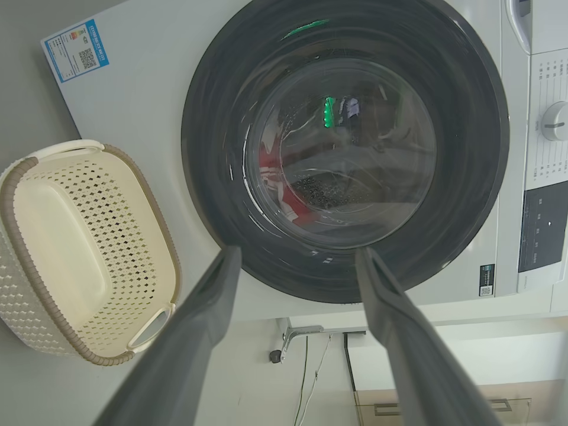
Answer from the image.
Prompt: Tell me if the point at [68, 95] is beyond 90 centimeters from the camera. Reply YES or NO.
Response: NO

Prompt: Work out whether the point at [153, 154] or the point at [213, 36] is the more distant one.
Response: The point at [153, 154]

Prompt: Tell me the distance between the point at [213, 36] and the point at [68, 95]. [cm] Roughly is fine.
Response: 26 centimeters

Prompt: Which has the lower depth value, the point at [222, 85] or the point at [349, 132]?
Response: The point at [222, 85]

Prompt: The point at [427, 212]: less than 20 centimeters from camera? Reply YES or NO.
Response: NO

Prompt: how far is it the point at [427, 212] to the point at [222, 85]
[cm] Roughly is fine.
Response: 36 centimeters

Prompt: Say the depth of the point at [442, 200]. [cm] Roughly is fine.
Response: 44 centimeters

